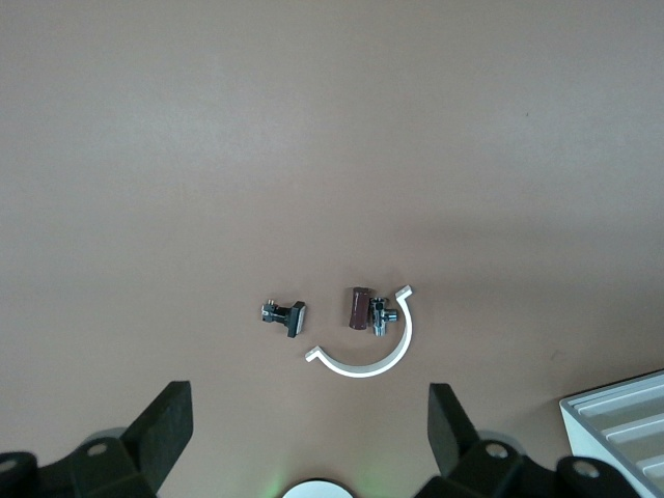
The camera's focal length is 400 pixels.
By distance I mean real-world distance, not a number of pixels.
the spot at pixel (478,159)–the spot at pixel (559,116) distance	12.9 centimetres
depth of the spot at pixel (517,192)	60.0 centimetres
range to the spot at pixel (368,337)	64.9 centimetres
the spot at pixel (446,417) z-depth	12.6 centimetres
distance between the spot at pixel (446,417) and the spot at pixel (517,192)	54.9 centimetres
